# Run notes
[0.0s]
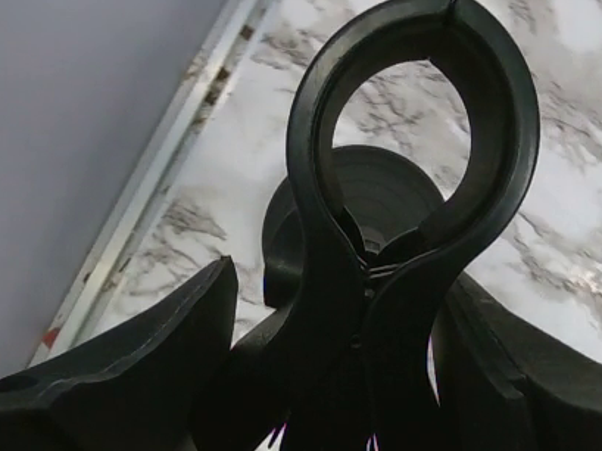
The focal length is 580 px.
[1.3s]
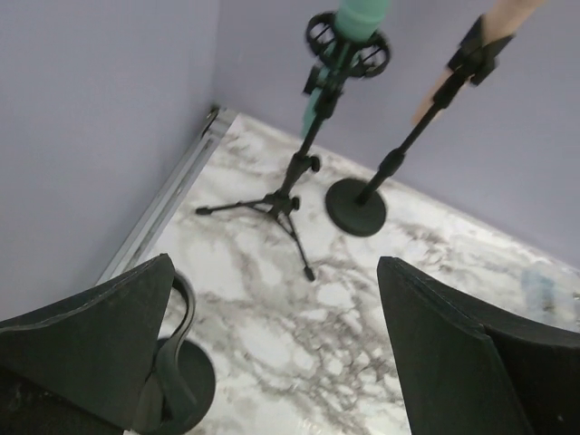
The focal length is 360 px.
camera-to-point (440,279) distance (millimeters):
587
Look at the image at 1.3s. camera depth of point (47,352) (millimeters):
73
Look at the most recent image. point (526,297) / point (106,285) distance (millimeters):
691
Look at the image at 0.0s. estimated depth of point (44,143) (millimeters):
304
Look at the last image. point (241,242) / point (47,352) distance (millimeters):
452
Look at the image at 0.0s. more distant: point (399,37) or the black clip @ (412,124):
black clip @ (412,124)
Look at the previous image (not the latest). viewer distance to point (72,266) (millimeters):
376
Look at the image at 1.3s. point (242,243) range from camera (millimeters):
523
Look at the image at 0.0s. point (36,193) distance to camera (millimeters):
317
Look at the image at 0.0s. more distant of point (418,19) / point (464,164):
point (464,164)
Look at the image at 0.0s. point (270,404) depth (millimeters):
119
